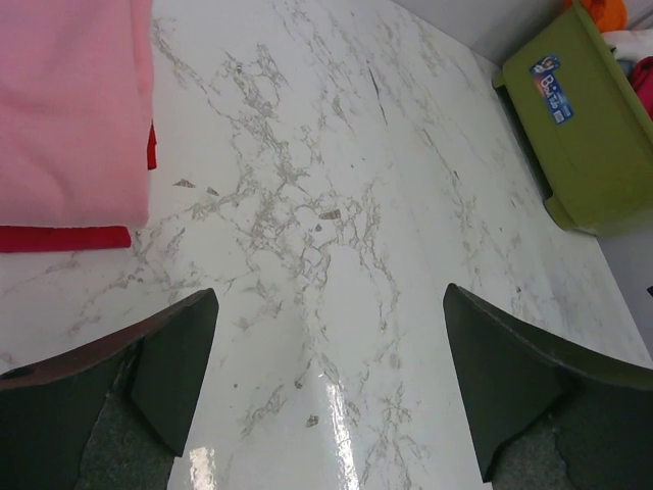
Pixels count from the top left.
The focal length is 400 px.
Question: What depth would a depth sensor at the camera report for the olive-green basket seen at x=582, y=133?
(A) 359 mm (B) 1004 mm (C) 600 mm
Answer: (C) 600 mm

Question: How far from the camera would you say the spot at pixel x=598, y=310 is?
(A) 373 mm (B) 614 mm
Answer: (B) 614 mm

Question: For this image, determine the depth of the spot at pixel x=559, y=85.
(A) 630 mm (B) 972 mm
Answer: (A) 630 mm

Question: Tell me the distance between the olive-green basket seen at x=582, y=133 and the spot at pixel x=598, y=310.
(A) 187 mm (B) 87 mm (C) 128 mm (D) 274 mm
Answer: (D) 274 mm

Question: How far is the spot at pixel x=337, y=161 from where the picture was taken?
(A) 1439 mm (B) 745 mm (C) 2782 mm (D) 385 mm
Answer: (D) 385 mm

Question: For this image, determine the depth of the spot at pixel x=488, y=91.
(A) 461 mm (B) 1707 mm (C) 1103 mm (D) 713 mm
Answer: (D) 713 mm

